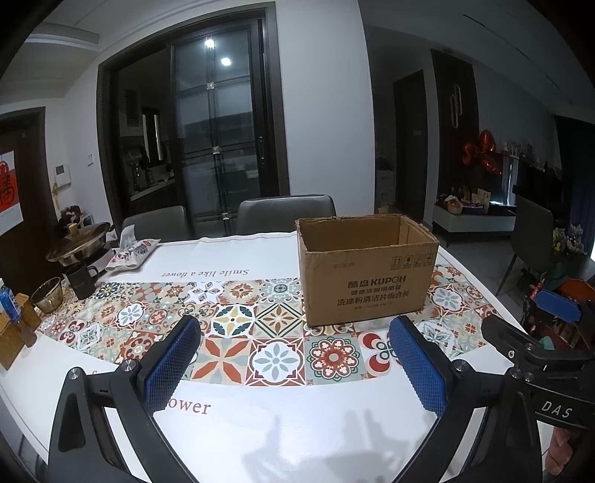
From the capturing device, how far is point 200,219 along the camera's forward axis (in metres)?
1.716

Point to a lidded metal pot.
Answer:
[80,243]

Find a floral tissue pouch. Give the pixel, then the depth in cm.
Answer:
[133, 253], 63.0 cm

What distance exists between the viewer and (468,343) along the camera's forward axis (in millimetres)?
300

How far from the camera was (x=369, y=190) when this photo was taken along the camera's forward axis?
1517 mm

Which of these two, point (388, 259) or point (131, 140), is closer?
point (388, 259)

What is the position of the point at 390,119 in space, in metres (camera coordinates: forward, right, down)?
(3.078, 1.572, -2.199)

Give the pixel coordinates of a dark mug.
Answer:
(81, 283)

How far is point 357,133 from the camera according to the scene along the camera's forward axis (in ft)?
4.385

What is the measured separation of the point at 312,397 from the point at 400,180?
3669mm

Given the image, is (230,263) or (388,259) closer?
(388,259)

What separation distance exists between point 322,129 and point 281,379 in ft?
4.716

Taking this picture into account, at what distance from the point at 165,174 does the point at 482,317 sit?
396.5 cm

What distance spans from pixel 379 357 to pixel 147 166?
12.082 feet

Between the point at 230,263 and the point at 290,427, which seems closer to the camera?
the point at 290,427

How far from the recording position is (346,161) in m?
1.425

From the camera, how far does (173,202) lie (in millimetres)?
2605

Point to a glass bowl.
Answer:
(47, 294)

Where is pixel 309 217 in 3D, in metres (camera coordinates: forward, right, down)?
(0.846, 0.053, -0.133)

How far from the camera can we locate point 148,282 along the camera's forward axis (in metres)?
0.569

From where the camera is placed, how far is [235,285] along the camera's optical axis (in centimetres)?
53.8
